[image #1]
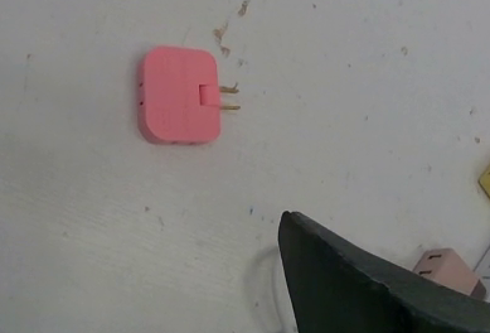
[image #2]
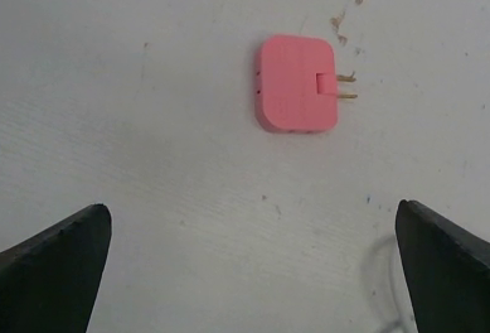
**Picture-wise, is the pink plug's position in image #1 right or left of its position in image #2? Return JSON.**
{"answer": "left"}

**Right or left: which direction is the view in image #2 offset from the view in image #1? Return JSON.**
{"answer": "left"}

